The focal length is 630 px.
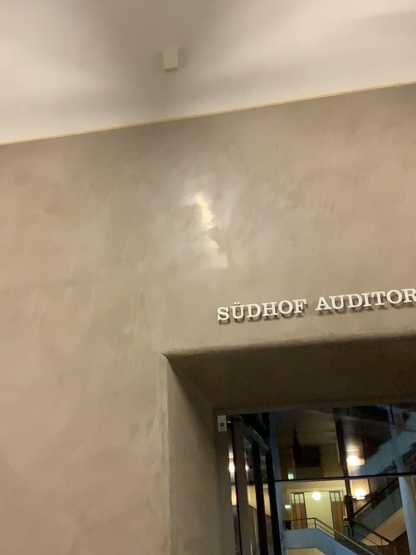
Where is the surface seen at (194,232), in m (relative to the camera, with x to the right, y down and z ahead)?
(-0.08, -0.25, 3.53)

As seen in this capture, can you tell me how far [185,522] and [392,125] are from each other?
242cm

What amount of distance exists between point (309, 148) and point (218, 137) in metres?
0.55

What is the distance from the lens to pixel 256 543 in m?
3.64

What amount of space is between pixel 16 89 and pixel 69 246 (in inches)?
50.6

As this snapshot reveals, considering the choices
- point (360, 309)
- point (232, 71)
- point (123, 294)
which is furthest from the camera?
point (232, 71)

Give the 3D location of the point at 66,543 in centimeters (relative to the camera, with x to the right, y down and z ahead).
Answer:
(-67, 126, 298)

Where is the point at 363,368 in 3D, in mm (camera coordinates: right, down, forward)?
(819, 480, 3363)

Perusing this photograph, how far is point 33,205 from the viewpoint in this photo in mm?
3767

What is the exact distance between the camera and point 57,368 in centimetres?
334

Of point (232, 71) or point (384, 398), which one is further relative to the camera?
point (232, 71)

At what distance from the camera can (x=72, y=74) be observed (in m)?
4.13

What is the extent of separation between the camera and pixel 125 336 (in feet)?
11.0

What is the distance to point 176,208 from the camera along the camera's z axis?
3603 mm

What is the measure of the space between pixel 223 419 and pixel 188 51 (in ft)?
7.58

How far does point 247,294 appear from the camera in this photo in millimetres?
3335

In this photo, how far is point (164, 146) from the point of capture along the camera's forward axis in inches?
149

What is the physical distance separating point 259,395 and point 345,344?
0.65 meters

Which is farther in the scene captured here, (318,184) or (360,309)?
(318,184)

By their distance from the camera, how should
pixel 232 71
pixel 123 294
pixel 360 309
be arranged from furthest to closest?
1. pixel 232 71
2. pixel 123 294
3. pixel 360 309

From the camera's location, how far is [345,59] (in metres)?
3.81

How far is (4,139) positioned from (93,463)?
2136 millimetres

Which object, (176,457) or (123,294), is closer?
(176,457)
